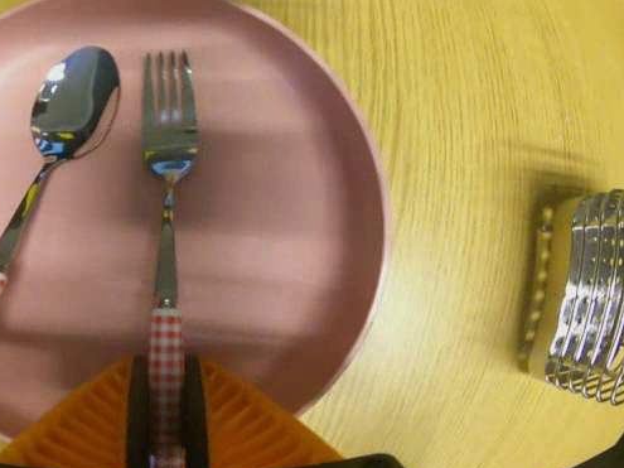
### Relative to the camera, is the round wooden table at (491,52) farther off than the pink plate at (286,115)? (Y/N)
Y

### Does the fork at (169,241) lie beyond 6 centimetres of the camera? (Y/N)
Y

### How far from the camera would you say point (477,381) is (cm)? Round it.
That's 18 centimetres.

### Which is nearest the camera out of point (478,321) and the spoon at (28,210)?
That would be the spoon at (28,210).

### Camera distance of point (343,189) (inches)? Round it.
The camera is 6 inches from point (343,189).

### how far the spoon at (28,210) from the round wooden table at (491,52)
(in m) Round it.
They're about 0.24 metres apart.

